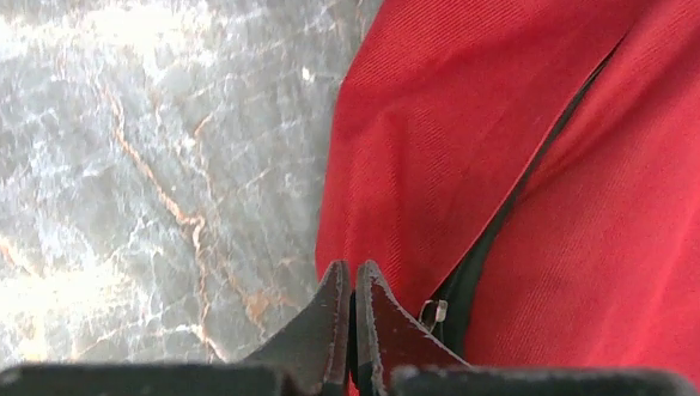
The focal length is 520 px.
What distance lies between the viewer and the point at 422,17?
20.3 cm

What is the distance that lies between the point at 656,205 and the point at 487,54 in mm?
88

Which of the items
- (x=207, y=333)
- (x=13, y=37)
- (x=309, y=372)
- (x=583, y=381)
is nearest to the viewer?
(x=583, y=381)

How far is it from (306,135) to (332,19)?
52 mm

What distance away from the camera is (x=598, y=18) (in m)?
0.207

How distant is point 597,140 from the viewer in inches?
7.95

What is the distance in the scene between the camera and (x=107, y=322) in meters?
0.218

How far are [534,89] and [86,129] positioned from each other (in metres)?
0.179

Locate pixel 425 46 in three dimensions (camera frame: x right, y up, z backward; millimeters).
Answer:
(30, 59, -204)

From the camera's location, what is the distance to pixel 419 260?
20.4 cm

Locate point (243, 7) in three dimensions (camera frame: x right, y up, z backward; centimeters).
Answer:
(-4.5, 8.0, -22.1)

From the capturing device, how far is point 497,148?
0.205 metres

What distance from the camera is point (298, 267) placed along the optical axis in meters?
0.239

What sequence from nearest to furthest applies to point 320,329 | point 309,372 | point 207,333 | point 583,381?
1. point 583,381
2. point 309,372
3. point 320,329
4. point 207,333

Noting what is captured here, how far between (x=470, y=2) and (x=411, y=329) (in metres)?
0.153

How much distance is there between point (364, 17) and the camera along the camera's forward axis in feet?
0.773

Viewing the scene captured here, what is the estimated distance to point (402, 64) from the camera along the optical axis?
0.670ft

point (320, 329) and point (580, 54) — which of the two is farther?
point (580, 54)

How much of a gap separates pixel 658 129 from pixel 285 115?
0.151m

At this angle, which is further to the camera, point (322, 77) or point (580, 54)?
point (322, 77)

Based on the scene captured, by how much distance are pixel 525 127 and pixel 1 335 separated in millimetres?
225

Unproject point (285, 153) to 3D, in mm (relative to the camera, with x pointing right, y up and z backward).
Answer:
(-29, 20, -232)

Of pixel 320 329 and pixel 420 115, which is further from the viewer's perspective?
pixel 420 115
